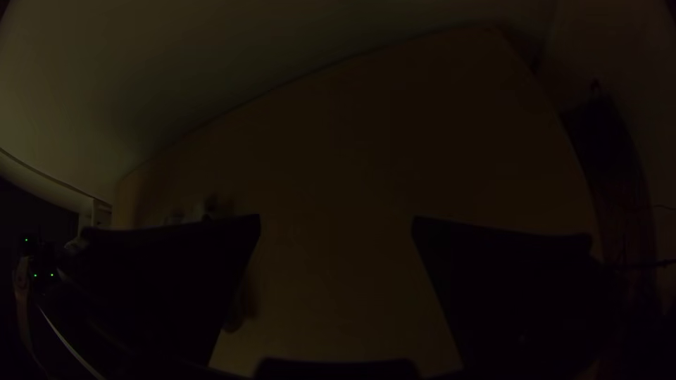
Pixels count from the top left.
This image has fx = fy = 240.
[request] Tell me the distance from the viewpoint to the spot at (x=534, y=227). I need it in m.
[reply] around 0.210 m
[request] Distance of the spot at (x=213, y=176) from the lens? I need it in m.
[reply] around 0.411 m
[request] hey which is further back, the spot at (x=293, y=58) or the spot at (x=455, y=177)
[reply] the spot at (x=293, y=58)
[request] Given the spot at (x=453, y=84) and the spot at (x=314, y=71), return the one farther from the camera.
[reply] the spot at (x=314, y=71)
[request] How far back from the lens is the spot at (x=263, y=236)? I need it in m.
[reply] around 0.329 m
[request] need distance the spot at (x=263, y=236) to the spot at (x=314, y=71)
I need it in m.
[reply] around 0.305 m
